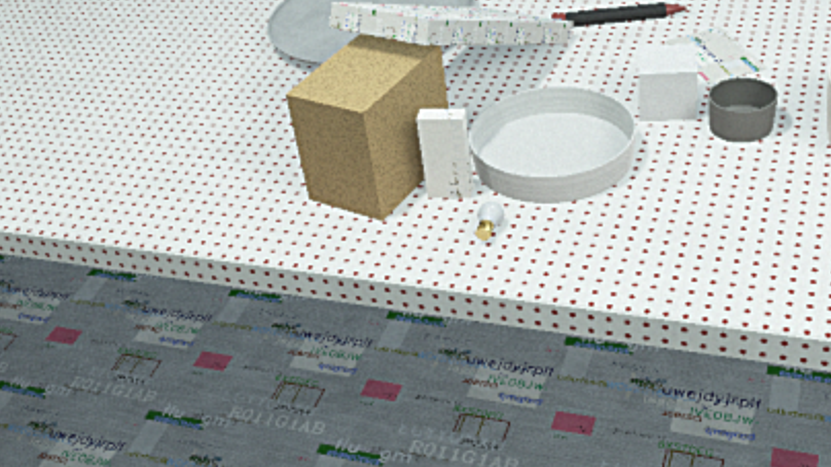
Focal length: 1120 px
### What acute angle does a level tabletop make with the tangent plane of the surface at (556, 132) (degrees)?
around 0 degrees

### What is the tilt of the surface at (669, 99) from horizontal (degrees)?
around 90 degrees

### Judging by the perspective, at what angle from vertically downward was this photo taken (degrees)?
around 53 degrees

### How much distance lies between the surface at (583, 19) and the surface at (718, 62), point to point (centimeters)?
around 14 centimetres

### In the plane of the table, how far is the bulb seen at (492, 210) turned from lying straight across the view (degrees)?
around 73 degrees

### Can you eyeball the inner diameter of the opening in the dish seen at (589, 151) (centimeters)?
around 13 centimetres

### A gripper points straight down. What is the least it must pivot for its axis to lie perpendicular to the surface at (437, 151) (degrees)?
around 90 degrees

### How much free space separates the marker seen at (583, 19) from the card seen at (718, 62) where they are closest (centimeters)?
around 3 centimetres

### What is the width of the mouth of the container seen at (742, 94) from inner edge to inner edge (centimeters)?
around 5 centimetres

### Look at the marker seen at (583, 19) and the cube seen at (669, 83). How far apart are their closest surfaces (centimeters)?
around 13 centimetres

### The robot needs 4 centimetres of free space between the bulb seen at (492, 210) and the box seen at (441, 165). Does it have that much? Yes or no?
no

